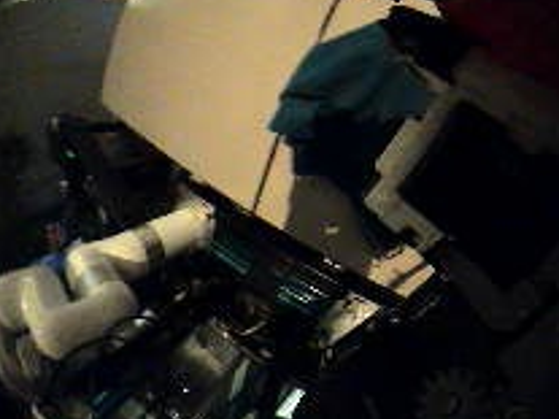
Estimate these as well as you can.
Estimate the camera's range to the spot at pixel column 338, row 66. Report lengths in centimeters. From the viewpoint of this photo, the spot at pixel column 338, row 66 is 17.1 centimetres away.
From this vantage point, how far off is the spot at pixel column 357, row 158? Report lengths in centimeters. The camera sees the spot at pixel column 357, row 158 at a depth of 22.3 centimetres.
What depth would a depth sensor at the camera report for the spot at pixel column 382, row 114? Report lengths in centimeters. Seen from the camera, the spot at pixel column 382, row 114 lies at a depth of 18.6 centimetres.
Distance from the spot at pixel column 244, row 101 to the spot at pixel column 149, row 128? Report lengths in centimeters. Going straight from the spot at pixel column 149, row 128 to the spot at pixel column 244, row 101 covers 33.0 centimetres.
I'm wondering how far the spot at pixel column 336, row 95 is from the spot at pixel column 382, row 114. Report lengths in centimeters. A straight line from the spot at pixel column 382, row 114 to the spot at pixel column 336, row 95 would be 5.4 centimetres long.
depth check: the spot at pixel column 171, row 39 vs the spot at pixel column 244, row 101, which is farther Comparing how far the spot at pixel column 171, row 39 and the spot at pixel column 244, row 101 are from the camera, the farther is the spot at pixel column 171, row 39.
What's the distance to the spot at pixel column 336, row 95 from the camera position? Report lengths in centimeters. The spot at pixel column 336, row 95 sits 19.1 centimetres from the camera.
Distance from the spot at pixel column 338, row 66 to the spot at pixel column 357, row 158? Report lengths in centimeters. The distance of the spot at pixel column 357, row 158 from the spot at pixel column 338, row 66 is about 10.6 centimetres.
